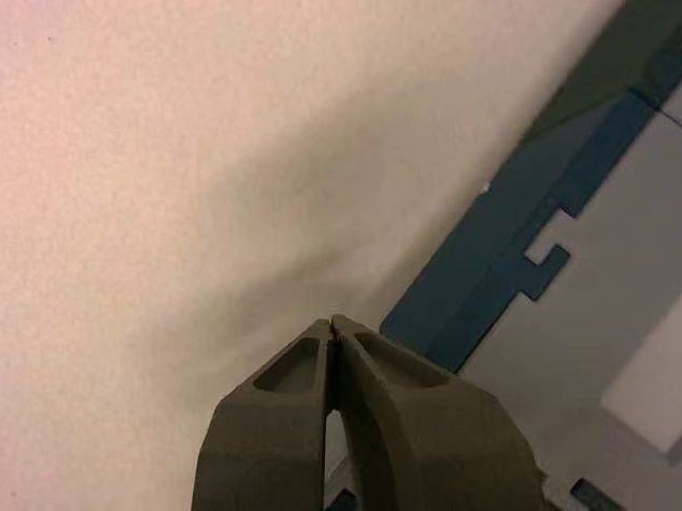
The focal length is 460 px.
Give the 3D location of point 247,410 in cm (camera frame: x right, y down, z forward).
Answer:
(-1.7, 2.8, 8.1)

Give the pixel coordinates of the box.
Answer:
(640,245)

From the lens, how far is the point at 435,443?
0.07 m

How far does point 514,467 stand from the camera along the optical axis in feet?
0.24

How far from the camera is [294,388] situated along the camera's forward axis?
9.2 centimetres

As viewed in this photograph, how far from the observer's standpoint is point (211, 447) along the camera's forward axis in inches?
2.74

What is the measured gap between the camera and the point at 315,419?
3.13 inches

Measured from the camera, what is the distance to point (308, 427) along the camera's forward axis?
77mm

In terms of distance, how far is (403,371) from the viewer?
0.10 metres

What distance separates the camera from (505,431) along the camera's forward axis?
0.251ft

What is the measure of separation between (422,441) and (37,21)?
231 mm

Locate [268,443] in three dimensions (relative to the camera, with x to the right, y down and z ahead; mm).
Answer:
(-12, 30, 72)
